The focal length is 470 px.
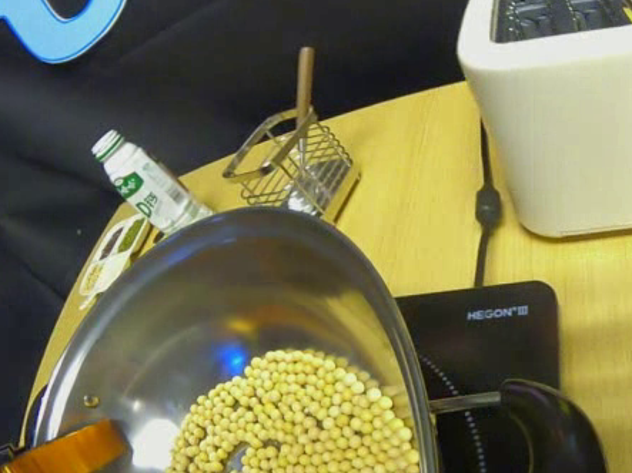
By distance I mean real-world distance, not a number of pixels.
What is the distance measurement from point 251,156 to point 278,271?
527 millimetres

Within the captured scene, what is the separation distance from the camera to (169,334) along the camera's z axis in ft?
0.820

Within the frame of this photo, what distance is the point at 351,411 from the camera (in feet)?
0.601

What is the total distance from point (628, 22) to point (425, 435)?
256mm

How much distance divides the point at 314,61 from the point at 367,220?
1.339 ft

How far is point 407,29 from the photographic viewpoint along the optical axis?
24.07 inches

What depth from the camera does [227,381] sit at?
0.794 feet

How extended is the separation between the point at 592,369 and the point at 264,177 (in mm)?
339

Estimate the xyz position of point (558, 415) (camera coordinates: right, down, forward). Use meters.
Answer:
(0.068, 0.061, 0.111)

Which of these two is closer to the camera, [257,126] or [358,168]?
[358,168]

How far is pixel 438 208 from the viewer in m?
0.388

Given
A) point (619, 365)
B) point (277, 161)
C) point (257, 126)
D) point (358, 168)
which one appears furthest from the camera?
point (257, 126)

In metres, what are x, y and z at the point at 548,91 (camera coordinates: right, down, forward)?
(0.108, -0.086, 0.196)

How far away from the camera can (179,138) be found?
0.877 m

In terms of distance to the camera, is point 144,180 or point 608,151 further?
point 144,180

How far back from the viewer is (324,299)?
0.197m

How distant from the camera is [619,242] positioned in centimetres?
25.5
